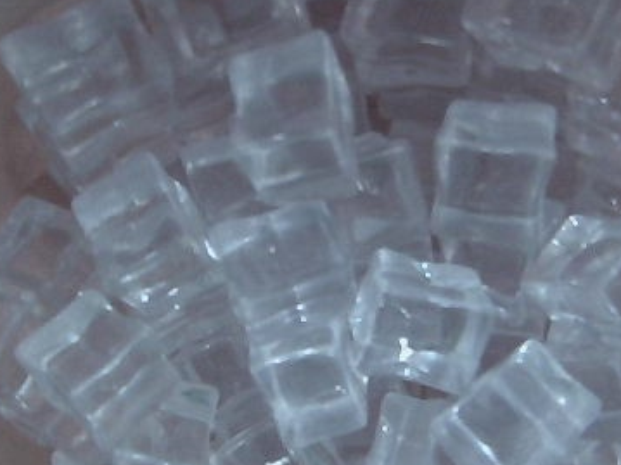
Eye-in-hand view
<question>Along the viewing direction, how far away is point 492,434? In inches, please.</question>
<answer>6.5 in</answer>
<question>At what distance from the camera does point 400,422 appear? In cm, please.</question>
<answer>18.0 cm</answer>
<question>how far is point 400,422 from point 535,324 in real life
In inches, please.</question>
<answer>1.5 in</answer>
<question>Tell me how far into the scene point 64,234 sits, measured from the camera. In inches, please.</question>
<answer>6.8 in</answer>
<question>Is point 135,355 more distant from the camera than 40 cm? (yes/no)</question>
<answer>no</answer>
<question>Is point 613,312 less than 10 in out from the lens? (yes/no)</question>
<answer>yes</answer>
